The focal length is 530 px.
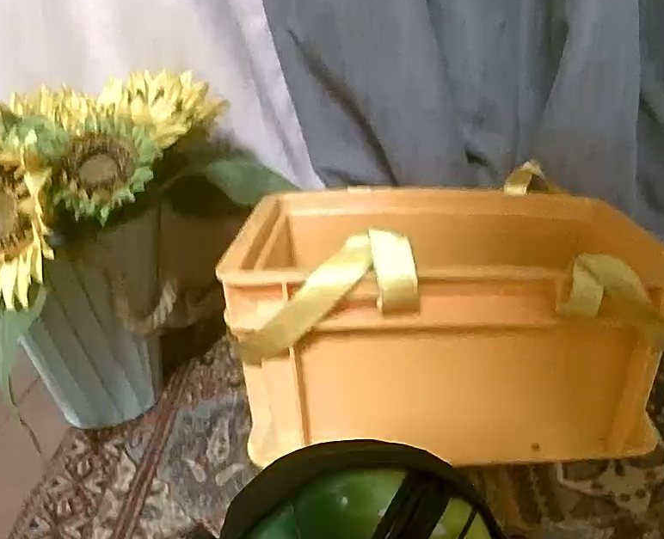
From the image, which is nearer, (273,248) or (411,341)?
(411,341)

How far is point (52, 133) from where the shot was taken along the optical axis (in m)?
0.28

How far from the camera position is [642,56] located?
455 mm

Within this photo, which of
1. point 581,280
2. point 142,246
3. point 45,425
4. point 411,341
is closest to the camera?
point 581,280

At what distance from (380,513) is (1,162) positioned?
272 millimetres

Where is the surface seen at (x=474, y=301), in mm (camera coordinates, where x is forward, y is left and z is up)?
(277, -76, -15)

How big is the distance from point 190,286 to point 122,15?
0.29 m

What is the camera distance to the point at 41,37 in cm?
41.8

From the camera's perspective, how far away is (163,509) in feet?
1.00

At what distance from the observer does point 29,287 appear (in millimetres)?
263

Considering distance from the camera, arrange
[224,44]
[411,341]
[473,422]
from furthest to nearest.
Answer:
[224,44] > [473,422] > [411,341]

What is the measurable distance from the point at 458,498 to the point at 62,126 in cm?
31.1

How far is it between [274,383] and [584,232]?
29.9cm

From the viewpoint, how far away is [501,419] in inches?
12.65

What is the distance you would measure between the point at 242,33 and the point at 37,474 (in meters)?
0.43

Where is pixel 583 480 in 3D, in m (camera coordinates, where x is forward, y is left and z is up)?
(0.305, -0.170, -0.135)

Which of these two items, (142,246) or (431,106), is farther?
(431,106)

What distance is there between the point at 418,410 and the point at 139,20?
15.97 inches

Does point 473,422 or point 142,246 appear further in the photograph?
point 142,246

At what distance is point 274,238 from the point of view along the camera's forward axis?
384 mm

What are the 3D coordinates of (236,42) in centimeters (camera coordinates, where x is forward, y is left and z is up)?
(45.4, 8.8, 21.4)

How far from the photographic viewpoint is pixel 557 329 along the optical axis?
287 mm

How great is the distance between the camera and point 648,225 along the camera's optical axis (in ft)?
1.77
